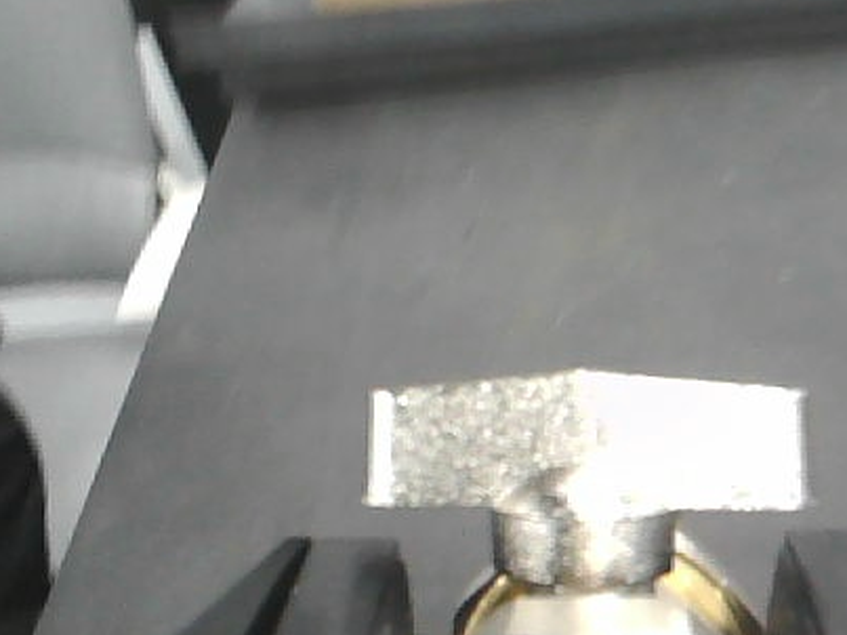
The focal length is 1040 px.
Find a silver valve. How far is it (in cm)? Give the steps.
Pixel: (585, 461)
Opposite edges: (586, 371), (586, 587)
Apparent size = 587 − 371 = 216 px
Real size ≈ 2.2 cm
Distance from the camera = focal length × real size / apparent size = 1040 × 2.2 / 216 = 10.6 cm
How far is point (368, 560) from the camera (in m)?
0.105
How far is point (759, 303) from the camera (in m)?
0.679
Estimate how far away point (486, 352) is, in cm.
66.8
